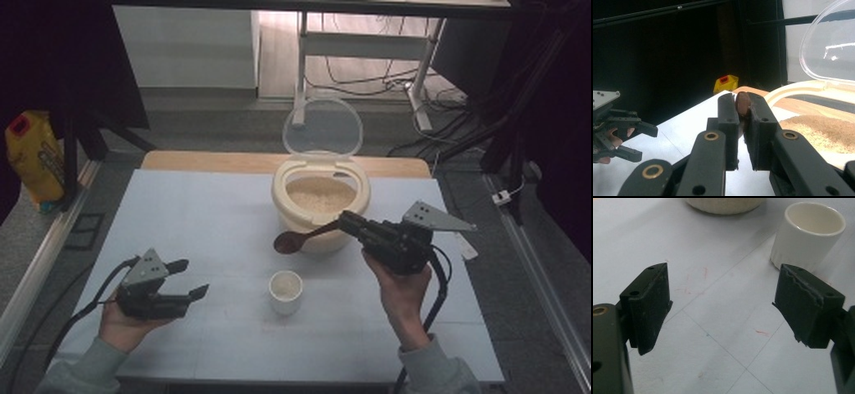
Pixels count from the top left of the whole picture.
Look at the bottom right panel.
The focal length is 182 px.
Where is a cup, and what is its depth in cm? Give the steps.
Pixel: (806, 236)
Edge pixels: (779, 229), (832, 248)
Size in pixels = √((832 - 779)² + (248 - 229)²) = 56 px
Real size ≈ 5.8 cm
Distance from the camera = focal length × real size / size in pixels = 182 × 5.8 / 56 = 18.8 cm
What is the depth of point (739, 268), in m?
0.240
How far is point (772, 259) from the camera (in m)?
0.239
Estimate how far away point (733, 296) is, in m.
0.214
